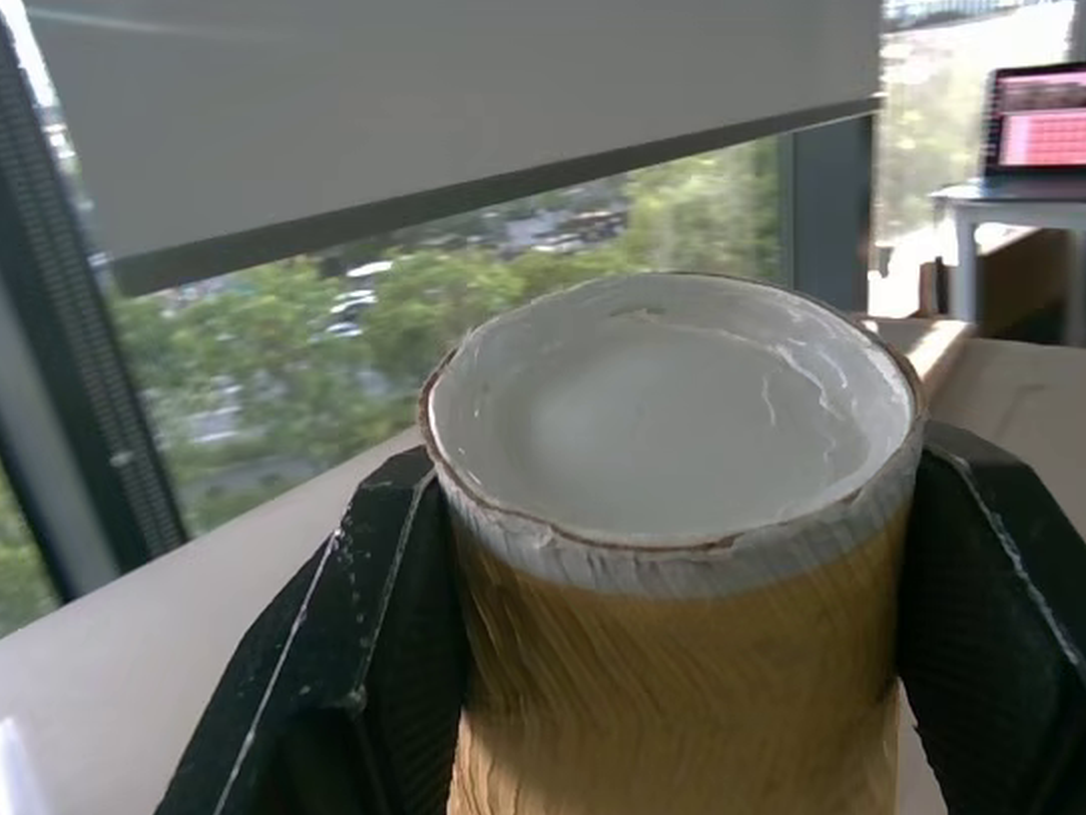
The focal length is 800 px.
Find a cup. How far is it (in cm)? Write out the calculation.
Pixel: (678, 455)
Endpoints: (459, 579), (896, 579)
Size in pixels = 896 − 459 = 437 px
True size ≈ 4.3 cm
Depth = focal length × true size / size in pixels = 800 × 4.3 / 437 = 7.9 cm
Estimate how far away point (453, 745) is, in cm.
7.8
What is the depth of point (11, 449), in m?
0.68
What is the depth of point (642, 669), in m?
0.07
